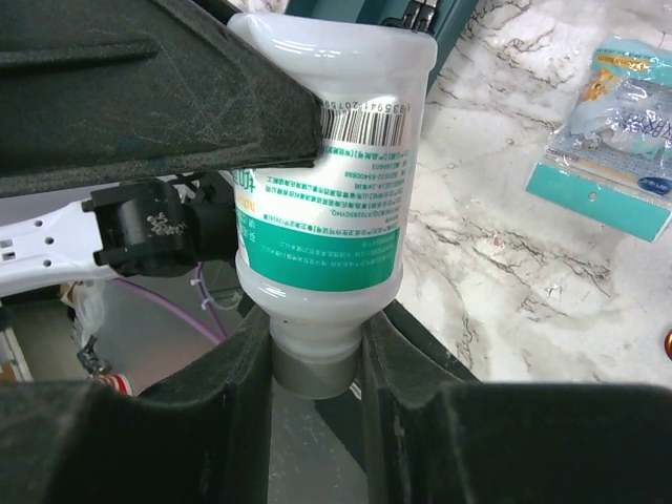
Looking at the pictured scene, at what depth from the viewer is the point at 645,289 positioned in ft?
0.777

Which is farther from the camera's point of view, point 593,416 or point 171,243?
point 171,243

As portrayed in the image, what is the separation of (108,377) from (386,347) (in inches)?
29.61

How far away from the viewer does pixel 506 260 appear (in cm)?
28.6

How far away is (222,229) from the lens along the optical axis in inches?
16.62

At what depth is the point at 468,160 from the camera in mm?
296

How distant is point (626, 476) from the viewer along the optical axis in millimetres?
31

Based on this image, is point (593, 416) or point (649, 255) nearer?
point (593, 416)

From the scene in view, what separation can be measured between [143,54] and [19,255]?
32.9 cm

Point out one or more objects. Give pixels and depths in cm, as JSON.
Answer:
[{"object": "white bottle", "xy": [326, 210], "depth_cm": 8.9}]

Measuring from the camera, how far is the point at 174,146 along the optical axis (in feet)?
0.270

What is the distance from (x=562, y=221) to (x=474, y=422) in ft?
0.876

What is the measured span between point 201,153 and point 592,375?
0.275 metres

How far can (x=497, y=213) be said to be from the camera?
0.941 ft

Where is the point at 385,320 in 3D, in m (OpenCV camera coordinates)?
(0.013, 0.018, 0.114)

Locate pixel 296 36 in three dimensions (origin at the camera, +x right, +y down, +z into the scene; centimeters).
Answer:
(-0.8, -4.1, 7.7)

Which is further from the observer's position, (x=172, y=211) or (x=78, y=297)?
(x=78, y=297)

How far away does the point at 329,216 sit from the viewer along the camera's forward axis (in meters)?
0.090
